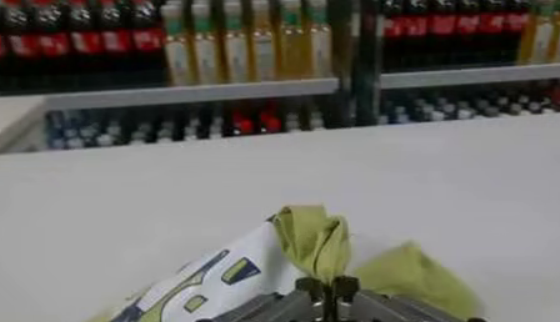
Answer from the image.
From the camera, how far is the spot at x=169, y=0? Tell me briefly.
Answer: Close to 1060mm.
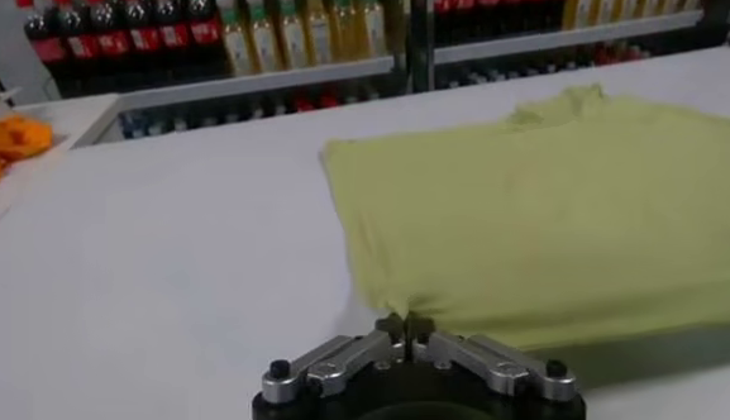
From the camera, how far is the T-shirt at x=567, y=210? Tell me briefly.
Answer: Close to 386mm.
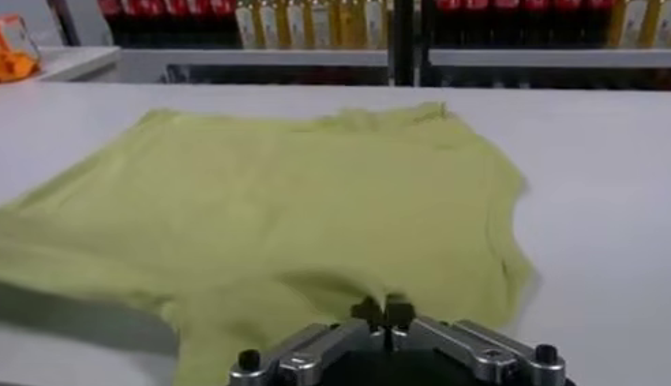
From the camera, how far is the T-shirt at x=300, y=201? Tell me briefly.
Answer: Close to 449mm.
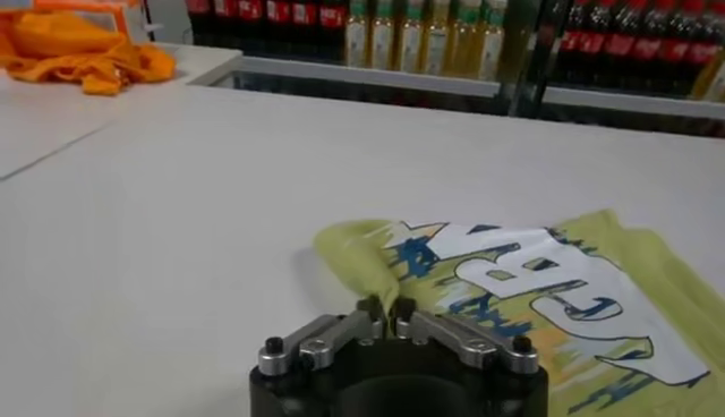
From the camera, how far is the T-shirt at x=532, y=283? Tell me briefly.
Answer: Close to 257mm.
